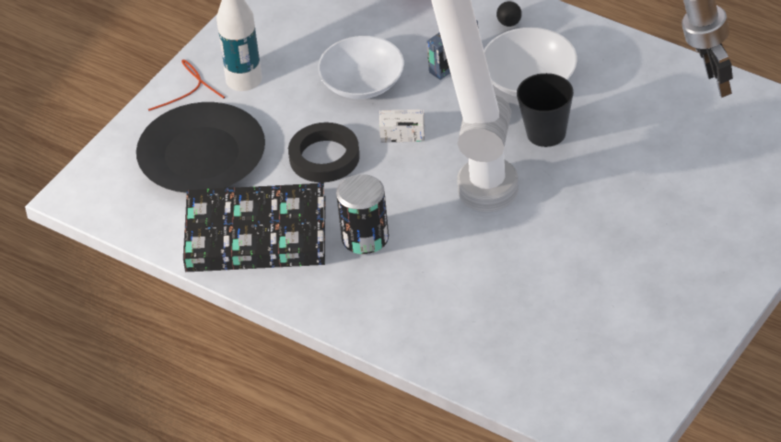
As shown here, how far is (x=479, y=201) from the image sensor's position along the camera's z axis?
4263 mm

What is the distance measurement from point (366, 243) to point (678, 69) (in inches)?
25.16

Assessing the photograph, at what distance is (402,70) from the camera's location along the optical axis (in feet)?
14.83

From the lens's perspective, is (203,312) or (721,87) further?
(203,312)

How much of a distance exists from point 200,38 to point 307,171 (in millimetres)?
398

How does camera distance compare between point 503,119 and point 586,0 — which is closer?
point 503,119

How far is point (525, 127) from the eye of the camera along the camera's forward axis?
4.37 meters

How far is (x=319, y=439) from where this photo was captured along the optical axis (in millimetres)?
4781

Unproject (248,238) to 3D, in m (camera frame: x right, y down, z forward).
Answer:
(-0.220, 0.028, 4.233)

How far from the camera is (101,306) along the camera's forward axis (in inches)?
198.20

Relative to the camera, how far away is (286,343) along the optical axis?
194.55 inches

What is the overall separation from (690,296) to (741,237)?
0.486 feet

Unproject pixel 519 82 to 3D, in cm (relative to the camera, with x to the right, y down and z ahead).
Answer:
(21.2, -22.7, 447.5)

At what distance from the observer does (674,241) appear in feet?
13.82

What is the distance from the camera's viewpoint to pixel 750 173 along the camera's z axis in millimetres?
4302

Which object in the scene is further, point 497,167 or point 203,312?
point 203,312

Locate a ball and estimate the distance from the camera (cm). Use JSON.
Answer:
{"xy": [508, 14], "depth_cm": 454.5}

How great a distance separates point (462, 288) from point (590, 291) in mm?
195
